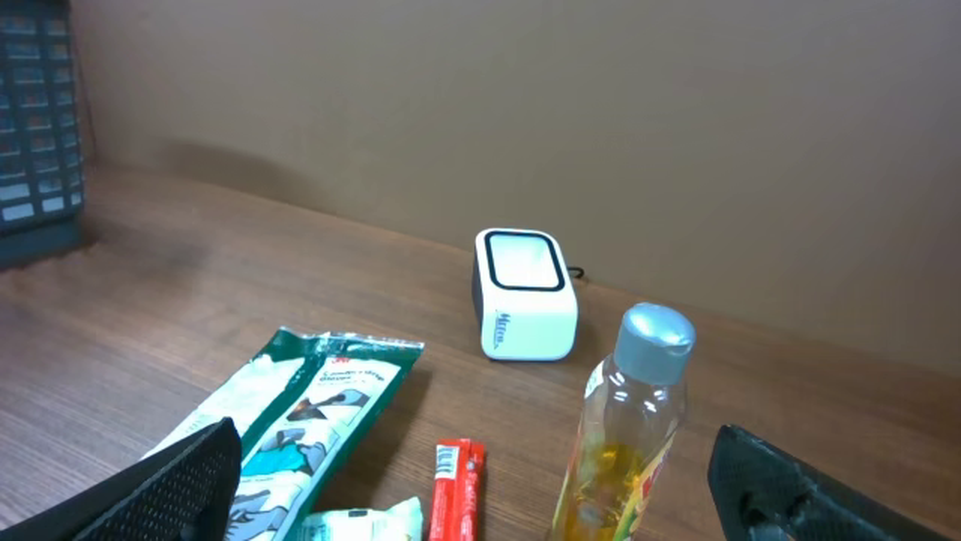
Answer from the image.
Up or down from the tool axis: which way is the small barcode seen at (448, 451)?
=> down
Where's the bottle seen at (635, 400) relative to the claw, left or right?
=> right
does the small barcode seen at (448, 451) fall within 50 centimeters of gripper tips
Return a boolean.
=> true
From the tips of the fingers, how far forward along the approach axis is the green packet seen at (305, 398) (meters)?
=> 0.200 meters
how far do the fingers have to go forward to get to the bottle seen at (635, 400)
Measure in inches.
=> 3.8 inches
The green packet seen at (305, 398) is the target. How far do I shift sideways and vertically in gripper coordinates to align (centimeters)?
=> left: 12.1 centimeters, down: 15.3 centimeters
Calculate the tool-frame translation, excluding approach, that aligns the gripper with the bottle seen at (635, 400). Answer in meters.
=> right: 0.068 meters, down: 0.067 meters
